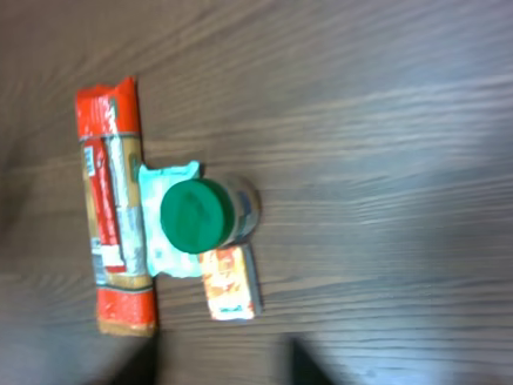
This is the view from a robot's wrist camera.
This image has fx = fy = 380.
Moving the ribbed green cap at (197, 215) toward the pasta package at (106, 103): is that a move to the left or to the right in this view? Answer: Left
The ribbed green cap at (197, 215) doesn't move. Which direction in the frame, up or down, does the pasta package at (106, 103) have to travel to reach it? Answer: Down
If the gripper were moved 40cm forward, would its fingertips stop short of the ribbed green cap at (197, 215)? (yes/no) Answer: No
